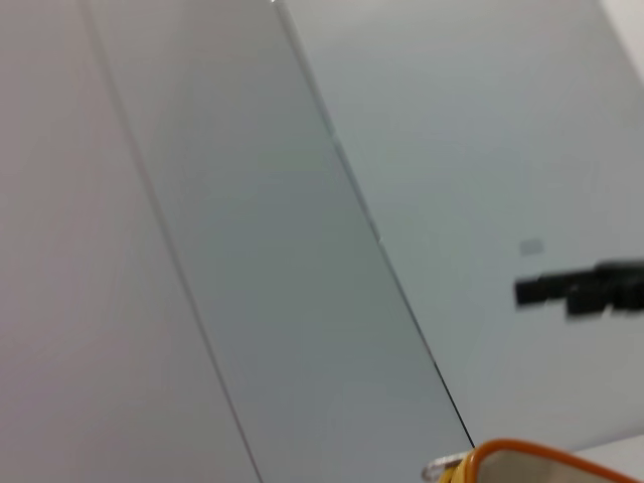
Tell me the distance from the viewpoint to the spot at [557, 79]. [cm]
About 82.3 cm
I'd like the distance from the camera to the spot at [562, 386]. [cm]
About 83.5 cm
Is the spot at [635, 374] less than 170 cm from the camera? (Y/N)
Y
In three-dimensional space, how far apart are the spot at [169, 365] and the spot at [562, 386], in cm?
About 53.5 cm
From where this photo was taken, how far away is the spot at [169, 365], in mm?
About 604 mm
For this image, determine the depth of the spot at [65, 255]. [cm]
About 59.5 cm
